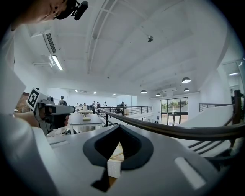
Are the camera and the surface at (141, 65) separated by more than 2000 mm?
Yep.
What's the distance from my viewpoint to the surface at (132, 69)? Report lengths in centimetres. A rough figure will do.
About 374 cm.
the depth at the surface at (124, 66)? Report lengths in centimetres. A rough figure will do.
About 351 cm.
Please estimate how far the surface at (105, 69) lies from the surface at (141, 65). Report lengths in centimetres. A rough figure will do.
About 243 cm.
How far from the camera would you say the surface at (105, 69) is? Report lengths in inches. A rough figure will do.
About 146 in.
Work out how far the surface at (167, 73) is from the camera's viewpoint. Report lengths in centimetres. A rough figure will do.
About 355 cm.
